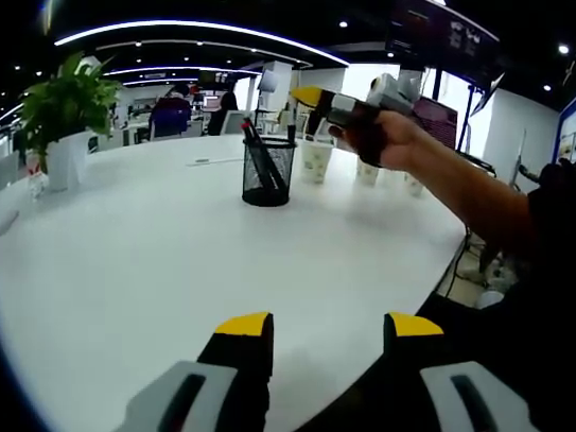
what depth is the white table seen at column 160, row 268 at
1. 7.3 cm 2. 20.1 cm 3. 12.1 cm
2

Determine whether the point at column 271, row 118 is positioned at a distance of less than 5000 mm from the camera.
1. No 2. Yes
2

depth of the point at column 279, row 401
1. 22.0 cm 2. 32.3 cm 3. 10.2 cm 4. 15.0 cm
3

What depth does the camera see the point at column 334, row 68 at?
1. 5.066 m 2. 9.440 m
1

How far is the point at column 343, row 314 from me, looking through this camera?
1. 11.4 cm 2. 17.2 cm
2

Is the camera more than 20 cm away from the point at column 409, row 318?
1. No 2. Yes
1

